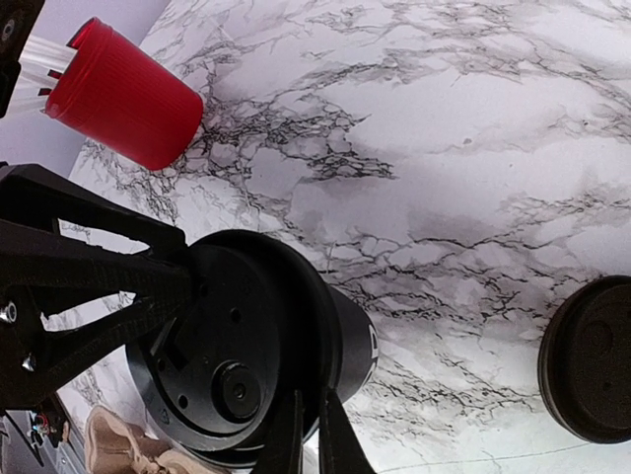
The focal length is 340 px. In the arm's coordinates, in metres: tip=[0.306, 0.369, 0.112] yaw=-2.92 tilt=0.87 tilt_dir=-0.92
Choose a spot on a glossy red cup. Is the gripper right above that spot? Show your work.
Glossy red cup: pixel (114, 94)
Spot straight below the gripper: (311, 406)
Gap right in the image ≈ -0.198 m
Gap up in the image ≈ 0.219 m
Image right, in the arm's axes = (cos(yaw), sin(yaw)) = (cos(-2.92), sin(-2.92)) = (-0.976, -0.220)
Image up, in the arm's axes = (-sin(yaw), cos(yaw)) = (0.220, -0.976)
Move = gap right × image right + gap up × image up = -0.198 × (-0.976, -0.220) + 0.219 × (0.220, -0.976) = (0.241, -0.170) m
New position = tip + move = (0.306, 0.369) + (0.241, -0.170) = (0.547, 0.199) m
Length of the move = √(0.241² + (-0.170)²) = 0.295 m
Lined up (within 0.02 m)? 0.295 ≥ 0.02, so no
